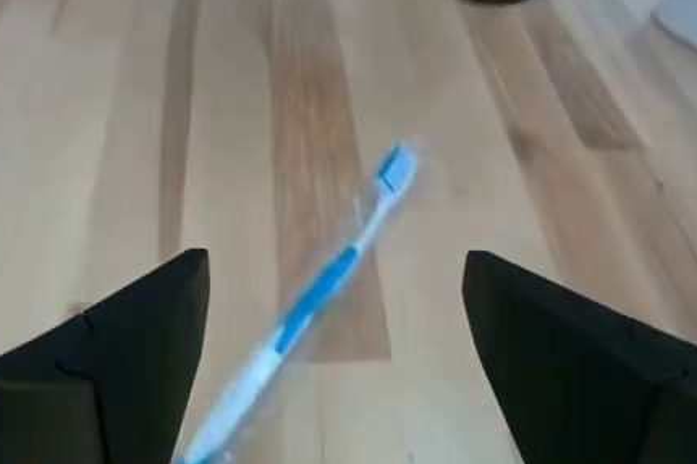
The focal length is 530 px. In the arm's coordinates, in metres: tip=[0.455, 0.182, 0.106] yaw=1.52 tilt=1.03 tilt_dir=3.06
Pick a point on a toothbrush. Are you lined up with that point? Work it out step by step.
Toothbrush: pixel (397, 170)
Where the gripper would land if lowered straight down: (297, 415)
Gap right in the image: about 0.052 m
Gap up in the image: about 0.120 m
Image right, in the arm's axes = (cos(yaw), sin(yaw)) = (cos(1.52), sin(1.52)) = (0.051, 0.999)
Image up, in the arm's axes = (-sin(yaw), cos(yaw)) = (-0.999, 0.051)
Move = gap right * image right + gap up * image up = 0.052 * (0.051, 0.999) + 0.120 * (-0.999, 0.051) = (-0.117, 0.058) m
New position = tip + move = (0.455, 0.182) + (-0.117, 0.058) = (0.338, 0.240) m
Distance to move = sqrt((-0.117)^2 + 0.058^2) = 0.131 m
Lined up (within 0.02 m)? 0.131 >= 0.02, so no
